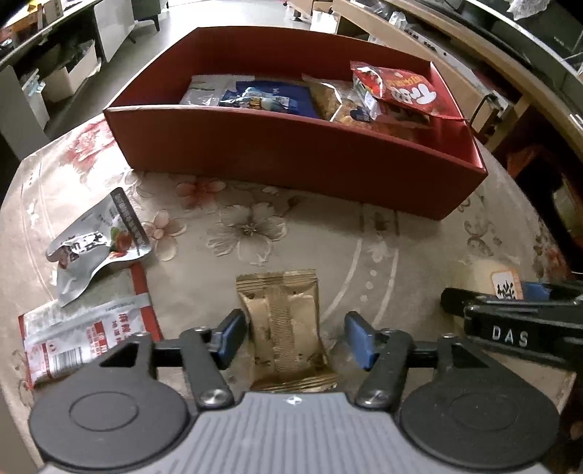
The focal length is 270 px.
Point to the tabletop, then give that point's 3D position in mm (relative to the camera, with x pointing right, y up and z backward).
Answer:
[364,248], at (52, 4, -196)

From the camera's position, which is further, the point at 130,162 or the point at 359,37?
the point at 359,37

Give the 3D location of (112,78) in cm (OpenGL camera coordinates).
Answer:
(-75.2, 72.6, -75.8)

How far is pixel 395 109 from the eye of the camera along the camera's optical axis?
0.197 m

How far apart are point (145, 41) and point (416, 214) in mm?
1603

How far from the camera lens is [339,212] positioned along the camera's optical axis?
0.206 meters

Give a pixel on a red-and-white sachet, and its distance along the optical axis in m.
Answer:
(84, 332), 0.136 m

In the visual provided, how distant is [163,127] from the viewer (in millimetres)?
158

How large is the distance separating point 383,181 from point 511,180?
0.234m

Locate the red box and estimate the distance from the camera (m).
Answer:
[291,160], 0.179 m

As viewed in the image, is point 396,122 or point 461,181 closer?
point 461,181

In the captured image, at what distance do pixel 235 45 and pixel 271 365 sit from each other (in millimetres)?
324

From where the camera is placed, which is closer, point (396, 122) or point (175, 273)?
point (175, 273)

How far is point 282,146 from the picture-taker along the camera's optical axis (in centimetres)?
16.7

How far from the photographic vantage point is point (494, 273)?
15.2cm

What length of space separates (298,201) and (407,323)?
121mm

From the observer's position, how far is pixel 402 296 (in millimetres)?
183

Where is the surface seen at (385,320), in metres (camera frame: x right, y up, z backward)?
(0.062, -0.046, -0.175)

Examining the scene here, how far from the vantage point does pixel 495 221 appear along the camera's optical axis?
22.6 centimetres

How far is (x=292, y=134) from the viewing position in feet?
0.516

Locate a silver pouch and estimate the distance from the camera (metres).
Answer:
[95,248], 0.157 metres

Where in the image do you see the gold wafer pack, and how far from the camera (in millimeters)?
(286, 330), 144 millimeters
